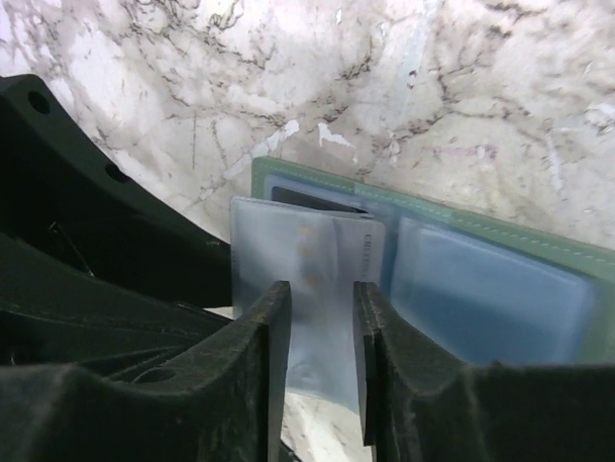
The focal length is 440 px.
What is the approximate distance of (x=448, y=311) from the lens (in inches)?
5.89

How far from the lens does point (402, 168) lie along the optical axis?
159 mm

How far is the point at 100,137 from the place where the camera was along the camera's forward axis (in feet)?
1.091

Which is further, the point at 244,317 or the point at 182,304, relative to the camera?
the point at 182,304

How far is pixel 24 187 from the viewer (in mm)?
158

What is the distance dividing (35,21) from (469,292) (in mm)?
404

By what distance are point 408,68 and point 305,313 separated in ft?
0.315

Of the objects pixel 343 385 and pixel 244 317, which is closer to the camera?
pixel 244 317

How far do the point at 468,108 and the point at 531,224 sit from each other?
0.138 ft

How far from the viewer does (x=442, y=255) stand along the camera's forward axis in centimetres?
14.7

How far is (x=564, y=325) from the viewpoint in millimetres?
126

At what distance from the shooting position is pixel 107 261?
6.85 inches

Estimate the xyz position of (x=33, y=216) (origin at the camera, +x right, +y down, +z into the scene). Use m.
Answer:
(-0.096, -0.005, 0.161)

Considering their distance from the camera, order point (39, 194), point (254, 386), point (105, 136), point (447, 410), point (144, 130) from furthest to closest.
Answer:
point (105, 136)
point (144, 130)
point (39, 194)
point (254, 386)
point (447, 410)

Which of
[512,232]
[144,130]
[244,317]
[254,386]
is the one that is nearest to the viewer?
[254,386]

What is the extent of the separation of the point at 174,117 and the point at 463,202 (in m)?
0.180

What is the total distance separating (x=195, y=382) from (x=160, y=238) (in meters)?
0.108

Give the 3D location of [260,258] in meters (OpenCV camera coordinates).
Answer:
(-0.017, 0.010, 0.166)

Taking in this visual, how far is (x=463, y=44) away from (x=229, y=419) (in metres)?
0.127

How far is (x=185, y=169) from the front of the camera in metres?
0.261

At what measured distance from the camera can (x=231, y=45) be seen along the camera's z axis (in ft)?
0.693

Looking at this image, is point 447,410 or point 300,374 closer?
point 447,410

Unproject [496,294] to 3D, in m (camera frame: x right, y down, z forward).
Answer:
(0.061, 0.021, 0.137)
